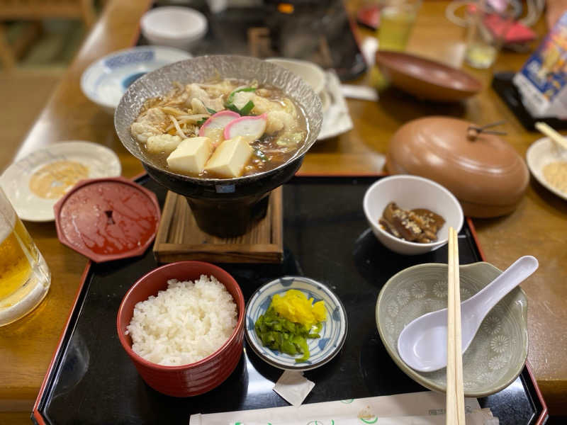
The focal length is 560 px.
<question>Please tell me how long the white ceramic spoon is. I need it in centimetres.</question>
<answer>close to 15.0 centimeters</answer>
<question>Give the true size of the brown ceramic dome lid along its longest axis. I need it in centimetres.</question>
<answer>It comes to about 15.9 centimeters.</answer>
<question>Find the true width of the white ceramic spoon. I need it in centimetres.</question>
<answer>I'd put it at 3.8 centimeters.</answer>
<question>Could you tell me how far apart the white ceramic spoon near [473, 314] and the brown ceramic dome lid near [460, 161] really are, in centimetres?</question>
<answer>That's roughly 18.7 centimeters.</answer>
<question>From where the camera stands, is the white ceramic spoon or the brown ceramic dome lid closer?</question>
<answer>I'd say the white ceramic spoon.</answer>
